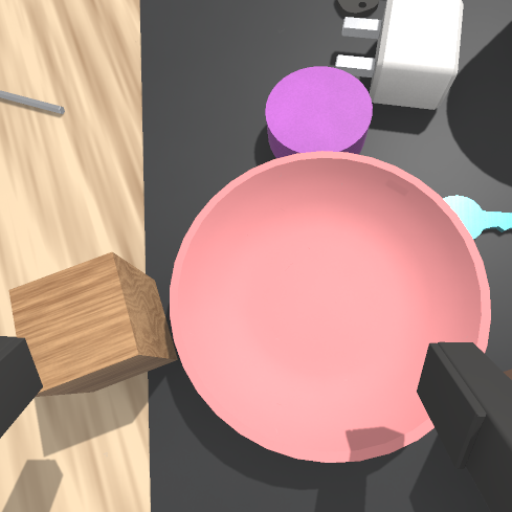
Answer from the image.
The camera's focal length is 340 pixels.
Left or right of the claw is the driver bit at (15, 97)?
Left.
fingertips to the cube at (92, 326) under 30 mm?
nope
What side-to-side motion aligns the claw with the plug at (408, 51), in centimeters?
Best guess: 6.5 cm to the right.
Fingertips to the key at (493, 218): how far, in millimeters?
122 mm away.
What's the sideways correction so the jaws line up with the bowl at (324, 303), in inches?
1.2 in to the right, more or less.
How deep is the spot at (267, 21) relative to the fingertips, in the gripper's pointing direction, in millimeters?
Approximately 152 mm.
